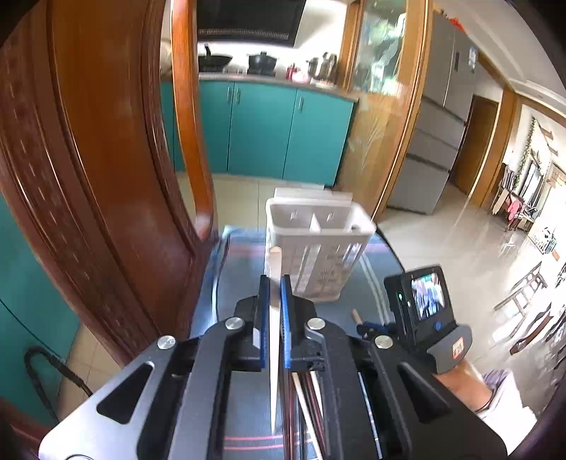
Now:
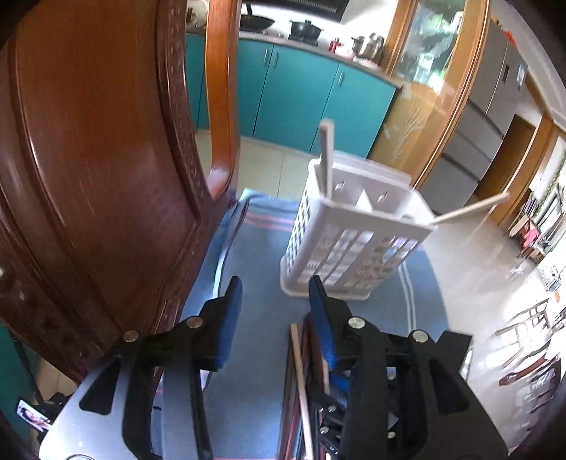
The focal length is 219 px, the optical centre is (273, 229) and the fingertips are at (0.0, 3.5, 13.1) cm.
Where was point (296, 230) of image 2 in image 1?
[267, 253]
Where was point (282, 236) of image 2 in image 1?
[260, 260]
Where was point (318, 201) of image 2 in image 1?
[274, 232]
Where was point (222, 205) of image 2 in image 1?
[209, 243]
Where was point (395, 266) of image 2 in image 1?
[351, 268]
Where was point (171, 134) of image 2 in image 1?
[165, 190]
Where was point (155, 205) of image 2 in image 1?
[159, 250]
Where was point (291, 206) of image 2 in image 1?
[264, 234]
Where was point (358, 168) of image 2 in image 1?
[307, 198]
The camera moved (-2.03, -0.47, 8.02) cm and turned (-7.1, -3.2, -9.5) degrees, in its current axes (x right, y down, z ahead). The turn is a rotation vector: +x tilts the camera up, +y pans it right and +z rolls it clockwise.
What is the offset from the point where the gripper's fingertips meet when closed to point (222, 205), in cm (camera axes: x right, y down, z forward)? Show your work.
In image 1: (209, 243)
Lens distortion: small
With the camera's turn undone = (209, 243) rotated by (7.1, 3.2, 9.5) degrees = (223, 206)
Disparity in x = 223 - 222 = 1 px, too small to triangulate
Depth: about 25.3 cm
Right of the camera: about -6.0 cm
Down from the camera: about -2.9 cm
Offset = (right, down, depth) - fingertips = (-6.0, -2.9, 25.3) - (0.0, 3.5, 13.1) = (-6.0, -6.4, 12.2) cm
Between the fingers? no
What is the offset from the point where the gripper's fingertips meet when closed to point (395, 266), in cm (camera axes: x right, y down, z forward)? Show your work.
In image 1: (351, 268)
Lens distortion: too large to triangulate
Depth: about 23.2 cm
Right of the camera: about 14.7 cm
Down from the camera: about 4.5 cm
Offset = (right, down, depth) - fingertips = (14.7, 4.5, 23.2) - (0.0, 3.5, 13.1) = (14.7, 1.0, 10.1) cm
Between the fingers? no
